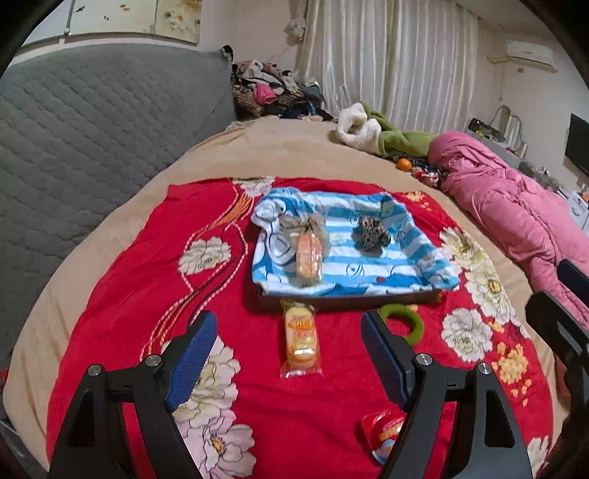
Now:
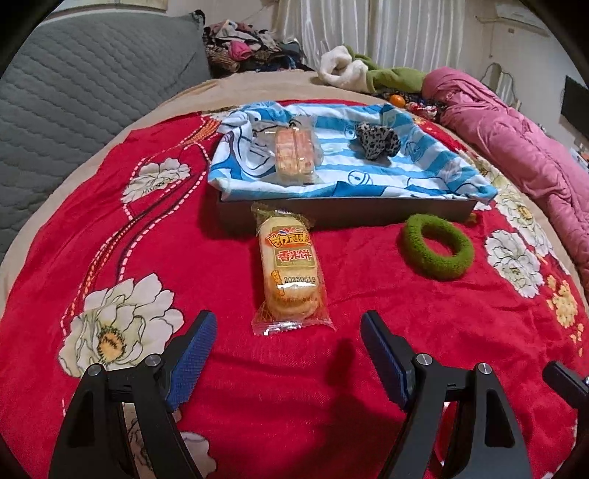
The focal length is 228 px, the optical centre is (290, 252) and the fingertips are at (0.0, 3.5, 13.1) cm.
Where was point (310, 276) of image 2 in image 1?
[312, 347]
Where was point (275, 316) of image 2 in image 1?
[292, 366]
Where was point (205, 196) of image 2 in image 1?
[245, 279]
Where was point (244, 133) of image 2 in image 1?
[274, 230]
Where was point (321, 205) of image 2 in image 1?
[323, 300]
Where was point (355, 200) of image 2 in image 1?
[345, 298]
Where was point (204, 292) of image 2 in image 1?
[251, 350]
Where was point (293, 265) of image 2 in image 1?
[303, 341]
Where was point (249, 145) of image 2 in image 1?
[277, 236]
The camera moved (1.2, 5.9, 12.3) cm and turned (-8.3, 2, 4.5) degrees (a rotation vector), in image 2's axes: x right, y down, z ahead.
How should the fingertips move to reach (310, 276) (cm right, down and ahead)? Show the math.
Same point in image 1: (312, 347)
Lens distortion: too large to triangulate
Depth ≈ 14.4 cm
Right of the camera = (x - centre x) * depth / focal length = (310 - 290) * 14.4 / 228 = 1.3 cm
Down from the camera = (y - centre y) * depth / focal length = (276 - 252) * 14.4 / 228 = 1.5 cm
From the fingertips = (right, down, depth) - fingertips = (1.3, 1.5, 14.4) - (0.0, 3.5, 13.1) = (1.3, -2.0, 1.3) cm
Would closing now pinch that exact spot? no
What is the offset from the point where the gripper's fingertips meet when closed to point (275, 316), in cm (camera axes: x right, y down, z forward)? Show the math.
Same point in image 1: (292, 366)
Lens distortion: too large to triangulate
Depth ≈ 13.9 cm
Right of the camera = (x - centre x) * depth / focal length = (275 - 290) * 13.9 / 228 = -0.9 cm
Down from the camera = (y - centre y) * depth / focal length = (316 - 252) * 13.9 / 228 = 3.9 cm
From the fingertips = (right, down, depth) - fingertips = (-0.9, 3.9, 13.9) - (0.0, 3.5, 13.1) = (-0.9, 0.4, 0.8) cm
Would closing now pinch that exact spot? maybe
